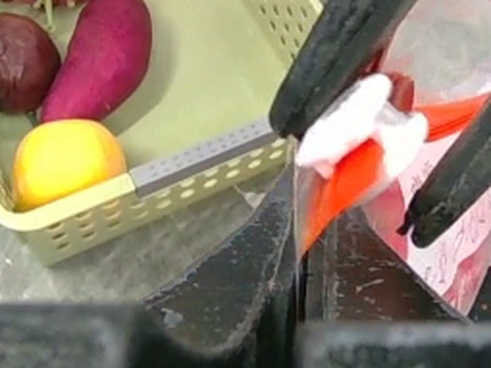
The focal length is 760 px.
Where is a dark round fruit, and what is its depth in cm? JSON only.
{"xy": [12, 60], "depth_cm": 44.5}
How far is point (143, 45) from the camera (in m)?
0.483
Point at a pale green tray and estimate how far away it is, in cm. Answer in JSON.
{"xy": [233, 8], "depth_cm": 54.9}
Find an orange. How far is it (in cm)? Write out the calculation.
Pixel: (68, 157)
Endpoints: (12, 176), (112, 137)
Span in the image = √((112 - 12)² + (176 - 137)²) = 107 px
Actual span ≈ 5.6 cm
Depth = focal length · actual span / span in the image = 760 · 5.6 / 107 = 39.8 cm
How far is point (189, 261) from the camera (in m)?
0.102
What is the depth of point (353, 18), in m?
0.096
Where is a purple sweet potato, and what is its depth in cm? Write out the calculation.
Pixel: (106, 62)
Endpoints: (67, 48), (142, 80)
Span in the image = √((142 - 67)² + (80 - 48)²) = 82 px
Actual span ≈ 4.8 cm
Depth = focal length · actual span / span in the image = 760 · 4.8 / 82 = 44.5 cm
